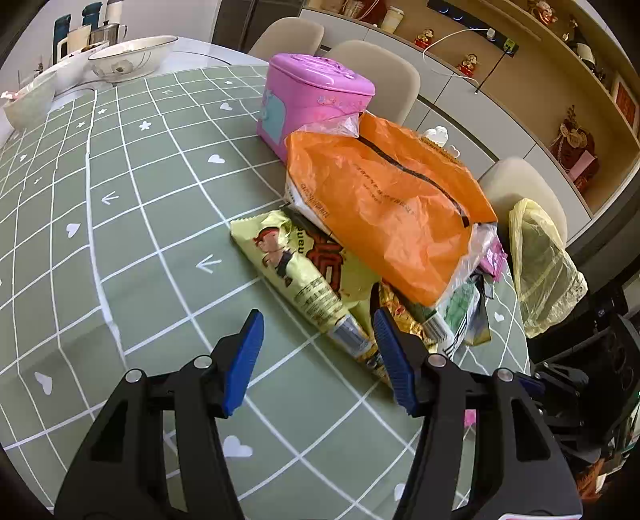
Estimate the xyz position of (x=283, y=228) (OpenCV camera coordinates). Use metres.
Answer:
(-0.021, -0.017, 0.149)

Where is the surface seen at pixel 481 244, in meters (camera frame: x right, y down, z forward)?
(0.108, -0.007, 0.136)

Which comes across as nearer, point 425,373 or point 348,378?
point 425,373

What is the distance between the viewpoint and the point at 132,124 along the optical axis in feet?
0.607

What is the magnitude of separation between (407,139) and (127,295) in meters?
0.227

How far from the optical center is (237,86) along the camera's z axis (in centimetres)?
29.4

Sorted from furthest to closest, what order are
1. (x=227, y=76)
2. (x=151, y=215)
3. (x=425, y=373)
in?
(x=227, y=76) > (x=151, y=215) > (x=425, y=373)

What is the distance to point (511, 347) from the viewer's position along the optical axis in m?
0.191

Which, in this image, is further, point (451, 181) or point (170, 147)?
point (170, 147)

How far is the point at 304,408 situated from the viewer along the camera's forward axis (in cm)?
11.6

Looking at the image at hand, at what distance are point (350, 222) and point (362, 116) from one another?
0.108 meters

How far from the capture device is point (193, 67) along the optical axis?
311 millimetres

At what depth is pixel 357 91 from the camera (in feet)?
0.565

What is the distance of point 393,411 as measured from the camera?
12.8cm

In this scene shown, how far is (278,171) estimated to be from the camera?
21.1 cm

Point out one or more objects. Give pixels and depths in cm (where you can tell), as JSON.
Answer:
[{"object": "green checked tablecloth", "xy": [132, 240], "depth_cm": 12.9}, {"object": "pale yellow-green wrapper", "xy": [296, 268], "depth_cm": 13.5}, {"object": "pink box", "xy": [312, 100], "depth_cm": 16.5}, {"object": "yellow bag", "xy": [540, 268]}, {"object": "orange bag", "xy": [384, 200], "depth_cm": 14.9}, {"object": "gold wrapper", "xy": [400, 316]}]

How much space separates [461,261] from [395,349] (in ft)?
0.277

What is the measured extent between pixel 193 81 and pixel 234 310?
361mm
